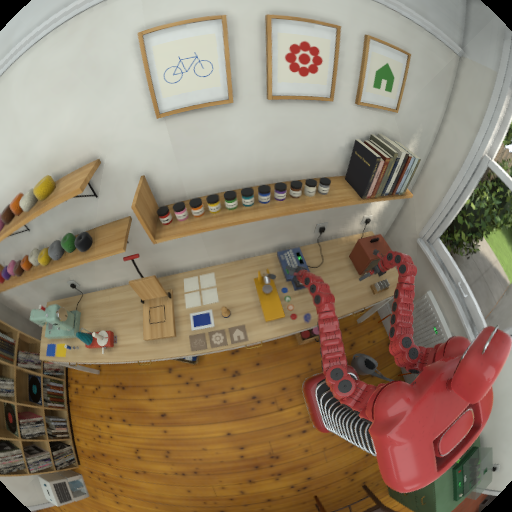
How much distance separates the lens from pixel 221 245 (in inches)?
45.78

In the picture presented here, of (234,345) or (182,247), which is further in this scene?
(182,247)

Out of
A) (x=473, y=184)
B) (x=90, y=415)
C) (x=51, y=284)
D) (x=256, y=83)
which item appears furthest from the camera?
(x=90, y=415)

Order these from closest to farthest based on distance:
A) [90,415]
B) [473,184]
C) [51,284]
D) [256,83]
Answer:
[256,83]
[473,184]
[51,284]
[90,415]

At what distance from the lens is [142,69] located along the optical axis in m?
0.372

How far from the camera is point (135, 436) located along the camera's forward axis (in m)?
1.133

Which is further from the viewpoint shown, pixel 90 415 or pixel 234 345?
pixel 90 415

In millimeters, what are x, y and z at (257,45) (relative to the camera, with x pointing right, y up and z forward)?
(5, 658, 399)

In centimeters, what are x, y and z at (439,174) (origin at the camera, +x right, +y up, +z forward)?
(114.7, 50.9, 84.5)

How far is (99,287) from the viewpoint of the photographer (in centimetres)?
117.3

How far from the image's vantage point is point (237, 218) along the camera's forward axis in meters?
0.767

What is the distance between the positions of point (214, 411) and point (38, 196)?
1844mm

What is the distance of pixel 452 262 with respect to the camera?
35.39 inches

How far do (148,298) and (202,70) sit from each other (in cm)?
112.9

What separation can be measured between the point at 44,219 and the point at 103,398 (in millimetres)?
1829

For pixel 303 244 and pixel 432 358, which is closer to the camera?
pixel 432 358

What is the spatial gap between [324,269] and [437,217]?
2.849 ft

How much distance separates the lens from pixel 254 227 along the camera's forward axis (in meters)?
1.109

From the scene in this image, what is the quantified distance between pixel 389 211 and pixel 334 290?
770mm

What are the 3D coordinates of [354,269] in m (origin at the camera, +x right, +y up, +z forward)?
(0.634, -0.087, 1.216)

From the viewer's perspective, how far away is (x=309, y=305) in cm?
109.7

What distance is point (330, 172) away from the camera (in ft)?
2.971

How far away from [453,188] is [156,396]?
107.57 inches
